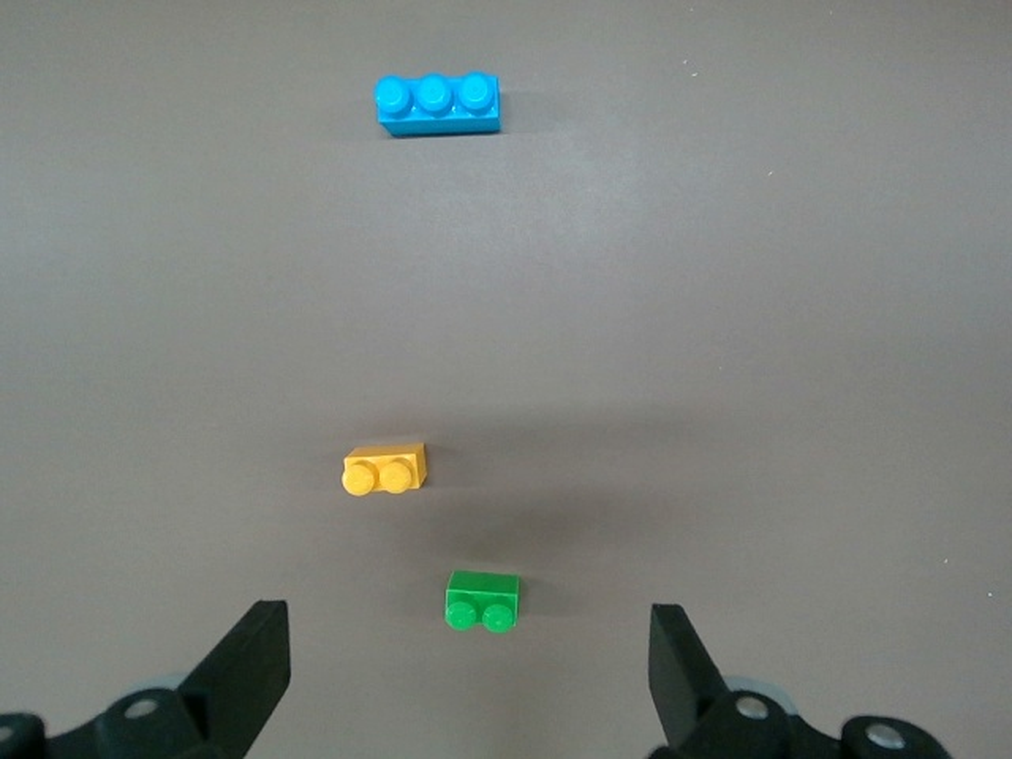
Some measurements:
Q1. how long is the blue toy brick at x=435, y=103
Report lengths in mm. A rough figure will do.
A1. 96

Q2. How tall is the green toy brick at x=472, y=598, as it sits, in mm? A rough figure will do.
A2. 53

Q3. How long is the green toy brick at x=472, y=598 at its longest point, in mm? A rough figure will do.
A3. 64

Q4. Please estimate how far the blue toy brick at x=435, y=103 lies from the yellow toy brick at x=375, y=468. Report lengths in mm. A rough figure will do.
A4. 297

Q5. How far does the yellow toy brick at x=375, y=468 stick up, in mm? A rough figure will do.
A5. 51

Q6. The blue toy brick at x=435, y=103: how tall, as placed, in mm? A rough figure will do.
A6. 42

